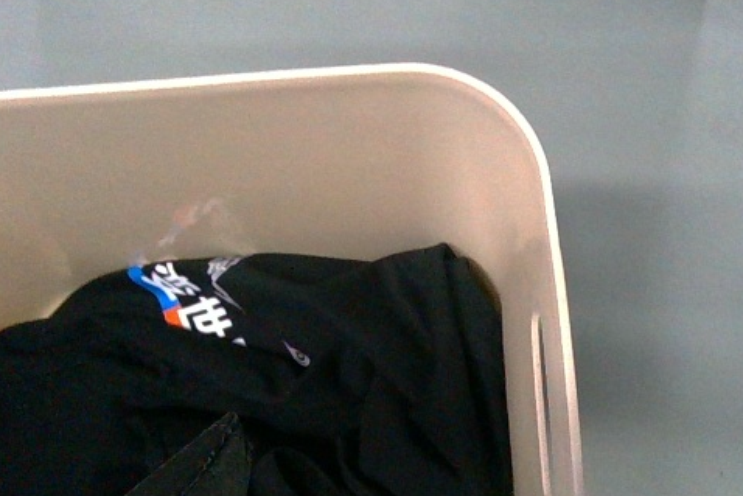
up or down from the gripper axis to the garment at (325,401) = Down
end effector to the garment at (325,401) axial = 21.5 centimetres
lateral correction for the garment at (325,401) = Left
